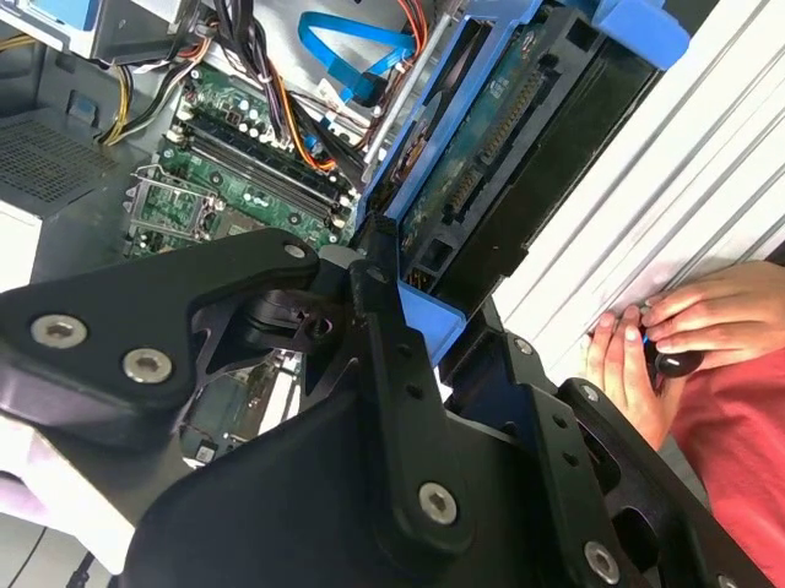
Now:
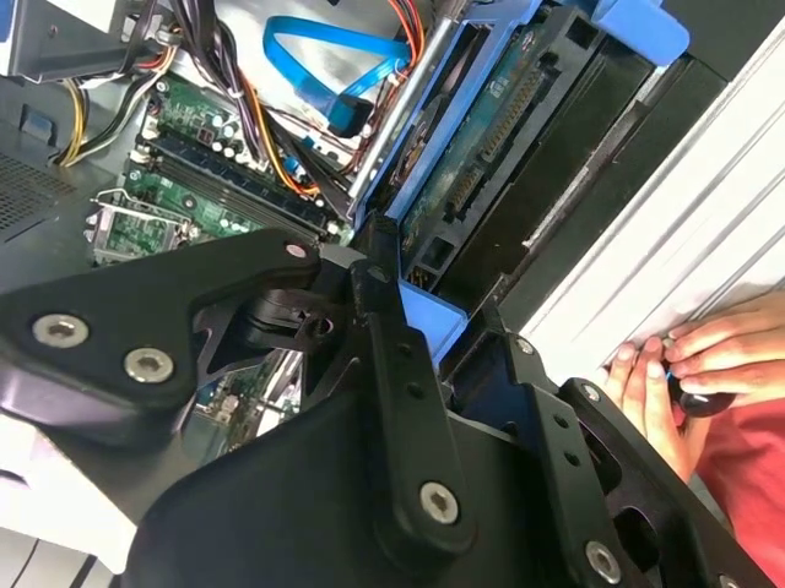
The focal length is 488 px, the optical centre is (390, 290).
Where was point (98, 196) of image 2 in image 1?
[137, 171]
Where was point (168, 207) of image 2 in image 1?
[197, 182]
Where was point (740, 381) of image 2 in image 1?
[707, 339]
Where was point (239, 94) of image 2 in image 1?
[268, 80]
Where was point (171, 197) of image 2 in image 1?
[199, 174]
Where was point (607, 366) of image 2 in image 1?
[590, 333]
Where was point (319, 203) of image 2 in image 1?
[332, 179]
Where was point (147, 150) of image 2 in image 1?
[181, 130]
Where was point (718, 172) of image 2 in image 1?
[686, 154]
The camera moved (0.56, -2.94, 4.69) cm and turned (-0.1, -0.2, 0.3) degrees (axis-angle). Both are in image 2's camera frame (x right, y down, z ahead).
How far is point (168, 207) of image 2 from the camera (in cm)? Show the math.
In image 1: (197, 182)
Lens distortion: small
With the camera's turn undone = (197, 182) rotated by (0.1, 0.2, -0.3) degrees = (198, 182)
Parallax in x = 198 - 168 = 30 px
Pixels from centre = 198 - 390 = -192 px
Depth = (focal length * move right - pixels from centre * move ahead) / parallax = (488 * 0.56 - (-192) * 4.69) / 30 = (273.28 - (-900.48)) / 30 = 1173.76 / 30 = 39.1 cm
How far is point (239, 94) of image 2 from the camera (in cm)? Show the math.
In image 1: (268, 80)
Lens distortion: small
With the camera's turn undone = (268, 80) rotated by (0.1, 0.2, -0.3) degrees = (269, 80)
Parallax in x = 269 - 239 = 30 px
Pixels from centre = 269 - 390 = -121 px
Depth = (focal length * move right - pixels from centre * move ahead) / parallax = (488 * 0.56 - (-121) * 4.69) / 30 = (273.28 - (-567.49)) / 30 = 840.77 / 30 = 28.0 cm
